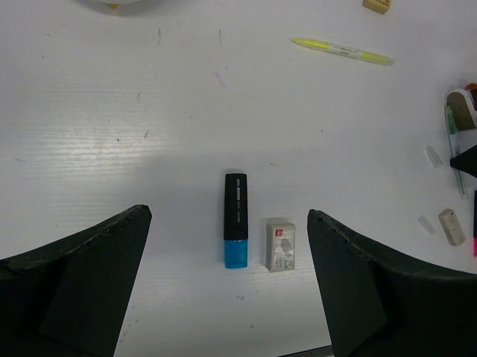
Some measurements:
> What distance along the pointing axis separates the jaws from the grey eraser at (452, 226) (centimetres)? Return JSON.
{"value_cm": 13.6}
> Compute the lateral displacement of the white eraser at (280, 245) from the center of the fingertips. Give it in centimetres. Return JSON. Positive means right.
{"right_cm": 5.4}
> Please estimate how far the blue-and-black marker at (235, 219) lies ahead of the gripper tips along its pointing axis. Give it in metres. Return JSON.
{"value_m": 0.088}
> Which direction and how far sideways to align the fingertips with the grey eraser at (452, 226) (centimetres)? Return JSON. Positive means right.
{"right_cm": 31.3}
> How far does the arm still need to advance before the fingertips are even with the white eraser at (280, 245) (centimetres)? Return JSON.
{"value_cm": 7.5}
